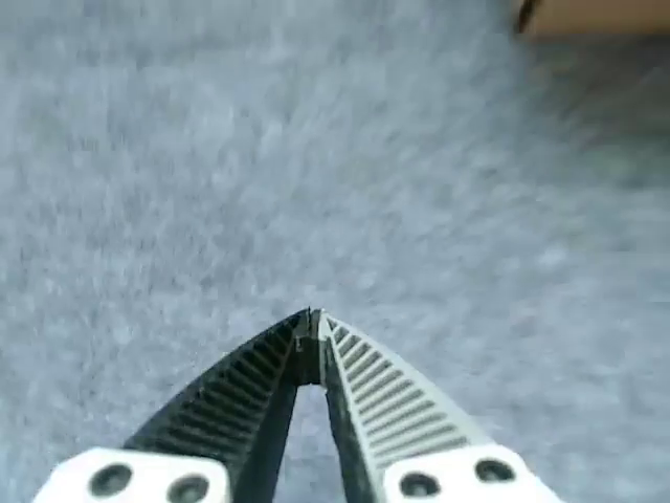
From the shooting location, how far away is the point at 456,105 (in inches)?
5.90

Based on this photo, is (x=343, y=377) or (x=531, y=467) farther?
(x=531, y=467)

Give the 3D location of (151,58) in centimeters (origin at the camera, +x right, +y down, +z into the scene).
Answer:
(-5.9, -6.3, 15.9)

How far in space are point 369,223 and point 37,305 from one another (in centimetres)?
12.4

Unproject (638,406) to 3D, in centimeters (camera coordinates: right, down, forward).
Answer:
(9.7, 5.0, 14.8)

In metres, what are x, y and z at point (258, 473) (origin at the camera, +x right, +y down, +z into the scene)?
(-0.013, 0.041, 0.086)

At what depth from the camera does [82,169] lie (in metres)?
0.17

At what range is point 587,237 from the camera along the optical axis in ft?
0.48

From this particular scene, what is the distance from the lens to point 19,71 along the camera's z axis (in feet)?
0.54

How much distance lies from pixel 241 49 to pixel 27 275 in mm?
111

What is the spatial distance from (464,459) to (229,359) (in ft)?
0.17

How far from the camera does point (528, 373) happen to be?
0.497 ft

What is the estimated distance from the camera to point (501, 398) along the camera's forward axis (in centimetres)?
15.3

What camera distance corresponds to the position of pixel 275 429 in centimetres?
10.0

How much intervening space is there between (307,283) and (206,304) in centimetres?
3.6

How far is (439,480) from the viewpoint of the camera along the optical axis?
0.230ft

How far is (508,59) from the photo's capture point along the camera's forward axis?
147mm

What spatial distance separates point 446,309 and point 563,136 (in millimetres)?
64

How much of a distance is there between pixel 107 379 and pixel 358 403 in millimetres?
118

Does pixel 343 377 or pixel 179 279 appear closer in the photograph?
pixel 343 377
